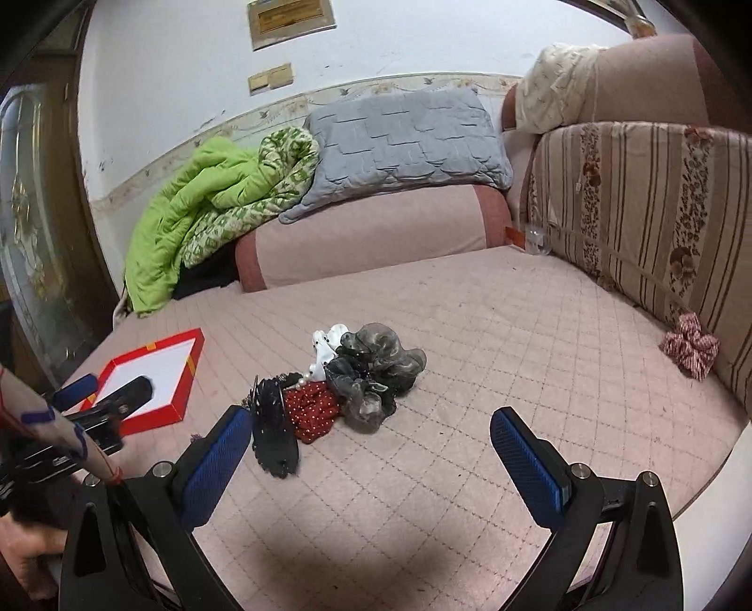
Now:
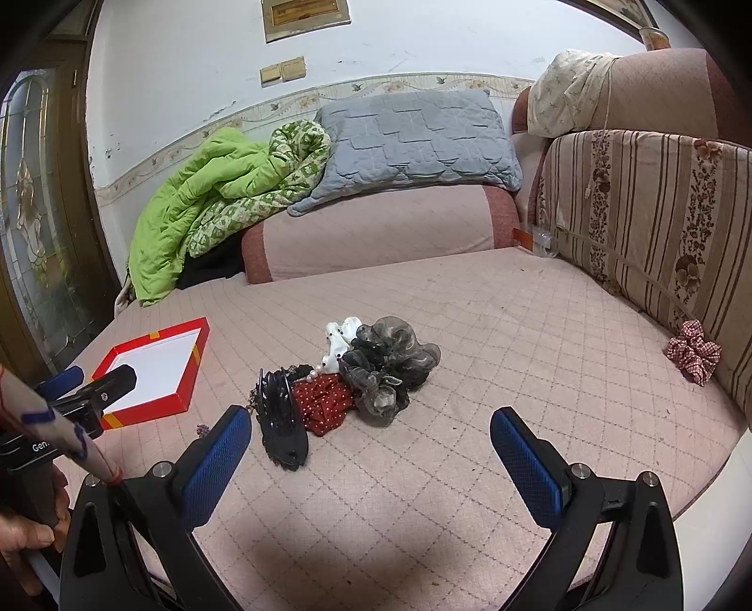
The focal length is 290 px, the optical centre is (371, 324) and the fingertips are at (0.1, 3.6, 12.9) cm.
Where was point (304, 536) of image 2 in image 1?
[292, 542]
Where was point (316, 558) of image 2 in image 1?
[303, 563]
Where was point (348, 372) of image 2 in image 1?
[333, 380]
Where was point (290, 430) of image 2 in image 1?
[280, 437]
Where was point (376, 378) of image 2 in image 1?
[360, 385]
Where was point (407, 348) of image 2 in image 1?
[391, 355]
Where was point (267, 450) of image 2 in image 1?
[257, 457]
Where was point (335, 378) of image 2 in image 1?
[322, 385]
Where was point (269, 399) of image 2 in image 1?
[261, 406]
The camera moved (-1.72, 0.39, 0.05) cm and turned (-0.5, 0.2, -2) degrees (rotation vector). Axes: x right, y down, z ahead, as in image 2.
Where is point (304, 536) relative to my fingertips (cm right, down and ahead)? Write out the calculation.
In image 1: (292, 542)
Lens distortion: too large to triangulate
Depth ≈ 17.8 cm
Right of the camera ≈ -5.3 cm
Down from the camera ≈ 16.8 cm
Offset = (right, down, depth) - fingertips = (-5.3, 16.8, 17.8) - (0.1, 3.6, 12.9) = (-5.4, 13.2, 4.9) cm
Is that point where the fingertips would close? no
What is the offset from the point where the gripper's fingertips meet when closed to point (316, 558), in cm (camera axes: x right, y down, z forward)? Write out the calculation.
In image 1: (303, 563)
Lens distortion: too large to triangulate
Depth ≈ 16.2 cm
Right of the camera ≈ -4.2 cm
Down from the camera ≈ 17.6 cm
Offset = (right, down, depth) - fingertips = (-4.2, 17.6, 16.2) - (0.1, 3.6, 12.9) = (-4.3, 14.0, 3.3) cm
Is that point where the fingertips would close? no
